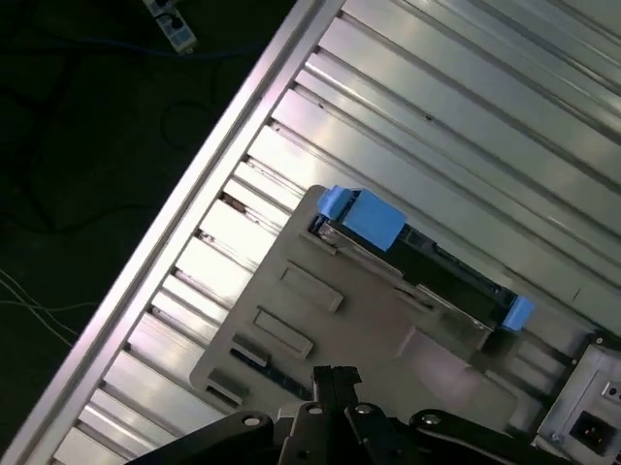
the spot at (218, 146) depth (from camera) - 13.6 inches
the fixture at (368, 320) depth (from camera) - 13.0 inches
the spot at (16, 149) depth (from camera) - 44.7 inches
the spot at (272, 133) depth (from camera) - 13.6 inches
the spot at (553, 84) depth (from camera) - 13.7 inches
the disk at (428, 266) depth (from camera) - 7.4 inches
